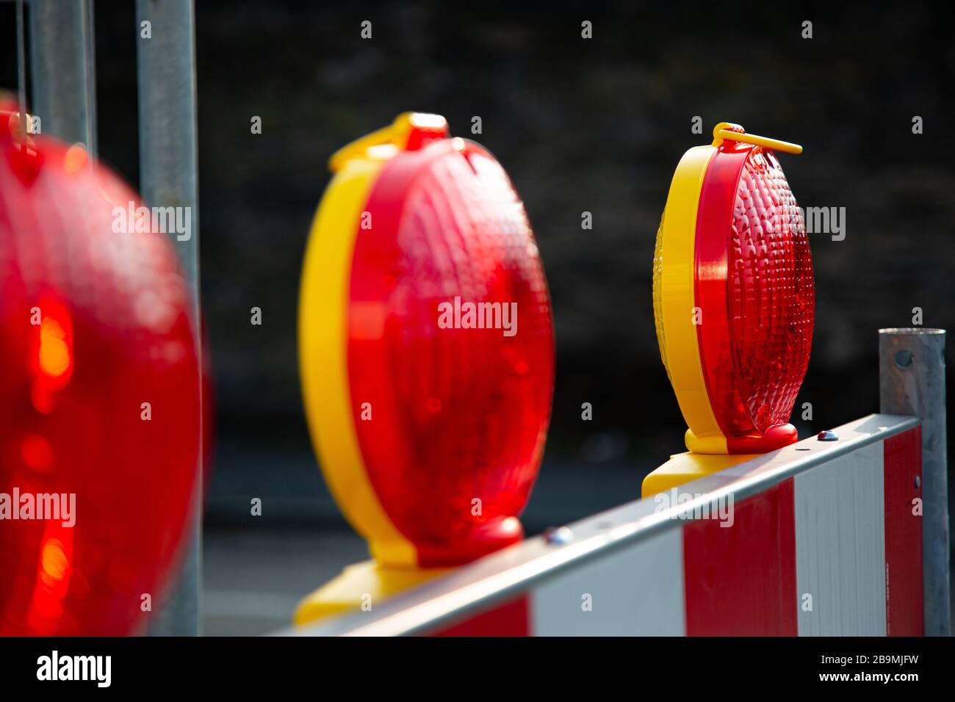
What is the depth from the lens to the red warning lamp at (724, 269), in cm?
378.7
